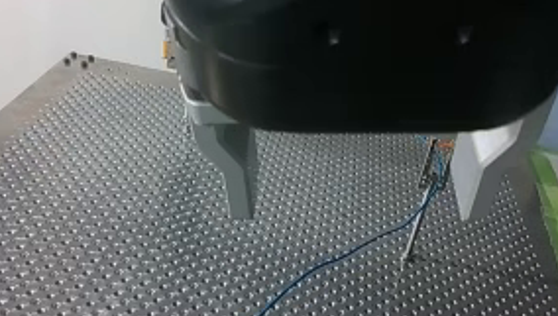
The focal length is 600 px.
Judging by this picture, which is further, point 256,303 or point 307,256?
point 307,256

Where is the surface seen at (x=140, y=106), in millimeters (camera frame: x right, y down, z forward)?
(-218, -80, 961)

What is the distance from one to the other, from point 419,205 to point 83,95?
0.547 m

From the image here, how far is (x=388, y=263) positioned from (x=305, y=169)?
0.215 m

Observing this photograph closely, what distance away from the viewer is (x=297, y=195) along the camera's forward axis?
80.9 centimetres

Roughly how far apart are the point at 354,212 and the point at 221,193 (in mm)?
179

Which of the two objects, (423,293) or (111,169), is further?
(111,169)

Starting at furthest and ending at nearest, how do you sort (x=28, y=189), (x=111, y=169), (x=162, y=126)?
(x=162, y=126)
(x=111, y=169)
(x=28, y=189)

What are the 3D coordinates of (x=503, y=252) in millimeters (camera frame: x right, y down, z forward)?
(293, 123, 761)

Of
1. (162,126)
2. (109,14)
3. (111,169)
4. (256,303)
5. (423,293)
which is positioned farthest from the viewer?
(109,14)

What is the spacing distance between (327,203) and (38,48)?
1124 mm

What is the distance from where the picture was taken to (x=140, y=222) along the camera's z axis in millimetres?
716

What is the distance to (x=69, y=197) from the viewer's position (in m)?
0.740

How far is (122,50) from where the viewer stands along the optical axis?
1.587 m

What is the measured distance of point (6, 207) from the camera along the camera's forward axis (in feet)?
2.320

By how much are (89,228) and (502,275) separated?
1.630 ft

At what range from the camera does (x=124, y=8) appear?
1527mm

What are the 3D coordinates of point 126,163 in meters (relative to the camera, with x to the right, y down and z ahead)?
(-0.205, 0.008, 0.818)

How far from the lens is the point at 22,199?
0.723m

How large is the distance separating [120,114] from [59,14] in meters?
0.762

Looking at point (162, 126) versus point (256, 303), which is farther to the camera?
point (162, 126)

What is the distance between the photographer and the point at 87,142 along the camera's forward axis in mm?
850

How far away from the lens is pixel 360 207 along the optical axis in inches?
31.70
